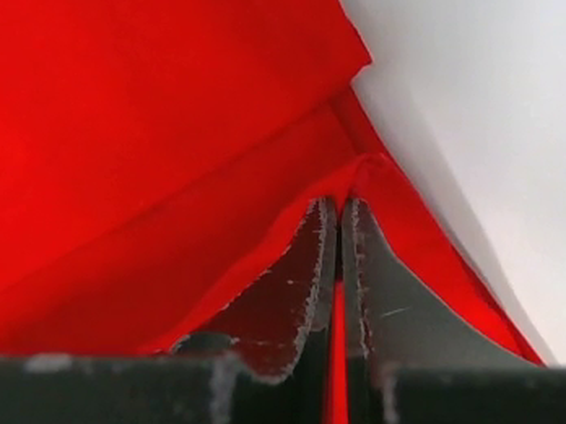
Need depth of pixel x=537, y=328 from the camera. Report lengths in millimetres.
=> around 204 millimetres
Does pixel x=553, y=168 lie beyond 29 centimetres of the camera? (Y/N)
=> N
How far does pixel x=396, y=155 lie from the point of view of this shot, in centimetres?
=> around 20.1 centimetres
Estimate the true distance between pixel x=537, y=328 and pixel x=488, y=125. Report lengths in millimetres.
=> around 72 millimetres
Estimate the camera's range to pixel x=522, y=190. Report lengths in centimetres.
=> around 19.3 centimetres
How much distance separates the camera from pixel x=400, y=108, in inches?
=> around 7.7 inches
